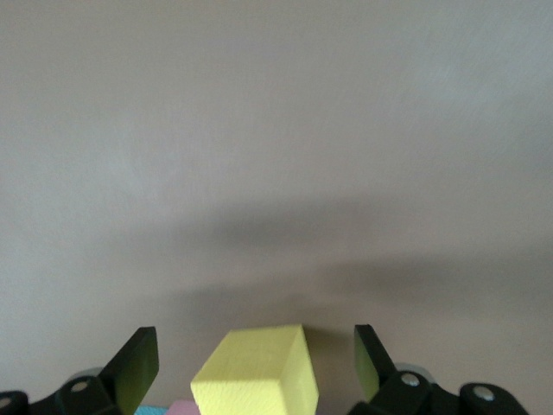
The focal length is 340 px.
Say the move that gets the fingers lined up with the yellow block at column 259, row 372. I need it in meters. right by 0.000 m / down by 0.034 m
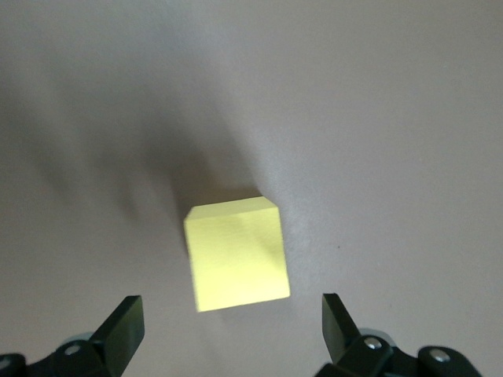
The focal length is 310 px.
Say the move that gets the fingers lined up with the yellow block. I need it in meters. right by 0.000 m / up by 0.013 m
